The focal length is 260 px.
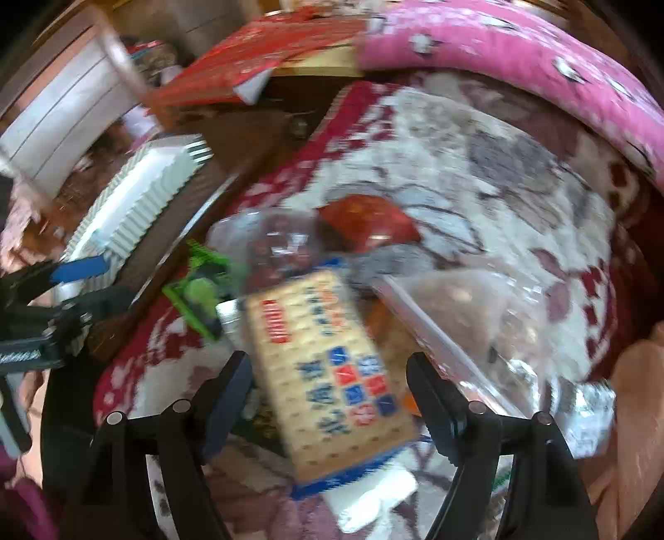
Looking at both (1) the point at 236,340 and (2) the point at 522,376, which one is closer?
(2) the point at 522,376

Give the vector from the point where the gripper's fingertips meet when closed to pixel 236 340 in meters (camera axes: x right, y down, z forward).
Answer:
(-0.059, -0.002, 0.023)

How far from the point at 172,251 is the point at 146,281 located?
0.144 feet

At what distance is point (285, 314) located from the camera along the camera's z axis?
0.135 m

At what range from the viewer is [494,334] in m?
0.087

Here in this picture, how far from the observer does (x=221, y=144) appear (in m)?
0.295

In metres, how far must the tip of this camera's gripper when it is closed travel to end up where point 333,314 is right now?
0.022

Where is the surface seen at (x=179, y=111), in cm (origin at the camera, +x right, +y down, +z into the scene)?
(-80.2, -94.2, 95.6)

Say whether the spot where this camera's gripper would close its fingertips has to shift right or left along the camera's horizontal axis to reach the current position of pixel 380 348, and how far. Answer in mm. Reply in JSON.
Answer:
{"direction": "right", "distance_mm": 27}

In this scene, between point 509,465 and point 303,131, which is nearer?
point 509,465

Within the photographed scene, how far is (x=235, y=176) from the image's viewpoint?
0.841 feet

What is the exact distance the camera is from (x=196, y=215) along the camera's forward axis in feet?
0.795

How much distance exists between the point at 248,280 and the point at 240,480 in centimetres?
14.0

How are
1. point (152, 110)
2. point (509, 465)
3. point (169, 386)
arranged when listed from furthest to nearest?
point (152, 110) → point (169, 386) → point (509, 465)

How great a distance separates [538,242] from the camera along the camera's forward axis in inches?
6.58

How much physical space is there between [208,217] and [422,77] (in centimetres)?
33.9

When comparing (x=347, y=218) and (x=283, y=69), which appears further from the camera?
(x=283, y=69)

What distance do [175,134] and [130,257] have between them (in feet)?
1.021

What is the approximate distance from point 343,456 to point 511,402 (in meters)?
0.075

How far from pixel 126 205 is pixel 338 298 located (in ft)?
1.325

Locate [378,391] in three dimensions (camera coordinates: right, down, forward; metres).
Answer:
(0.023, 0.047, 0.105)

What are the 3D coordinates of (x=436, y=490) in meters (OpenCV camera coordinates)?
(0.068, 0.127, 0.109)

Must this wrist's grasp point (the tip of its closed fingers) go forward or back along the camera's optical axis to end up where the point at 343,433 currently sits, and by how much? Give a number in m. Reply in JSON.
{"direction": "back", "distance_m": 0.033}

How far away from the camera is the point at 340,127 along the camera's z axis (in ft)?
0.893

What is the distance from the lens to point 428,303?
0.340 feet

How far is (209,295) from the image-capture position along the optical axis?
0.161m

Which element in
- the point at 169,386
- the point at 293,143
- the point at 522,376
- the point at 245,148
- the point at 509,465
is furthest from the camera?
the point at 293,143
